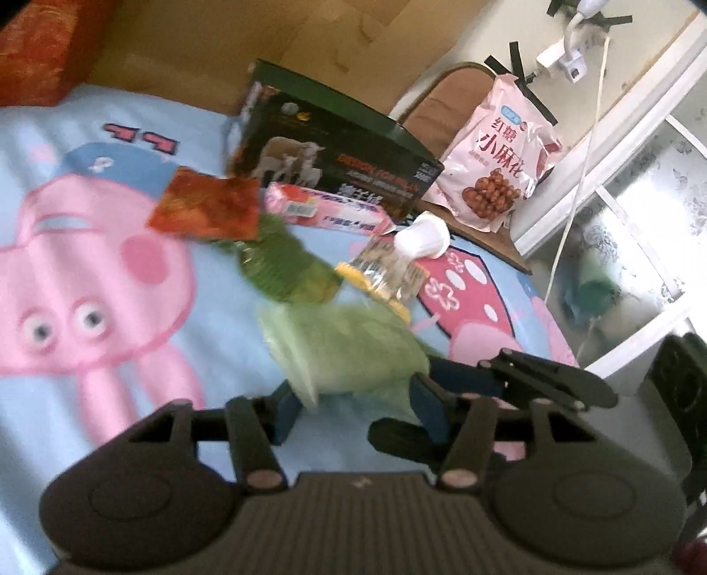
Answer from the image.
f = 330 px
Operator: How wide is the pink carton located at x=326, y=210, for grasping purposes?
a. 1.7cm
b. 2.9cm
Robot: b
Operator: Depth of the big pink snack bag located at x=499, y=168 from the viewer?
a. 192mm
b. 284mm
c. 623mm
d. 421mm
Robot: d
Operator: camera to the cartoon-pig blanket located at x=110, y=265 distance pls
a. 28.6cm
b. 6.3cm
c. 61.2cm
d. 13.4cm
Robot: d
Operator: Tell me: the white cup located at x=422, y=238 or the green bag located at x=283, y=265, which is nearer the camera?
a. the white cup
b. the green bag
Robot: b
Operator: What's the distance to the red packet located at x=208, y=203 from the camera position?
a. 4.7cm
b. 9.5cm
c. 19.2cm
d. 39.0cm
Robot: c
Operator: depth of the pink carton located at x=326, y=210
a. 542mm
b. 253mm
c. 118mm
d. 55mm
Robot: b
